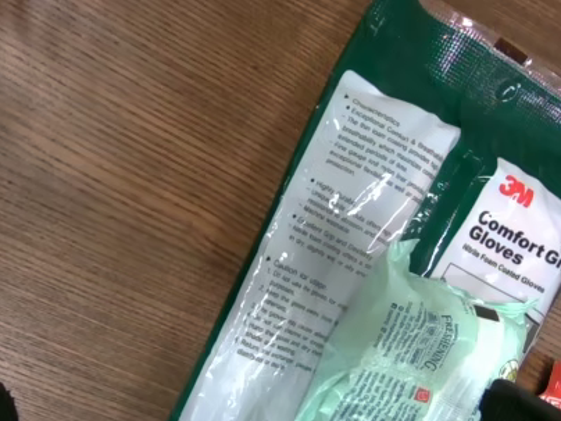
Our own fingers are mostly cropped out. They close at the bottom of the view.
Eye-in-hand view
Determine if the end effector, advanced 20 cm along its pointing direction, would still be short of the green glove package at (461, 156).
no

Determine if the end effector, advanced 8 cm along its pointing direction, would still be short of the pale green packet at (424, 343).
no

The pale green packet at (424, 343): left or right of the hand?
right

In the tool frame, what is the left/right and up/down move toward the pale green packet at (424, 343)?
right 5.8 cm, then down 2.3 cm

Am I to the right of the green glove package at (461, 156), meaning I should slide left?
no

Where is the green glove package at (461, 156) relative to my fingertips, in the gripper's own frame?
right 8.5 cm, then up 2.6 cm, then forward 10.7 cm

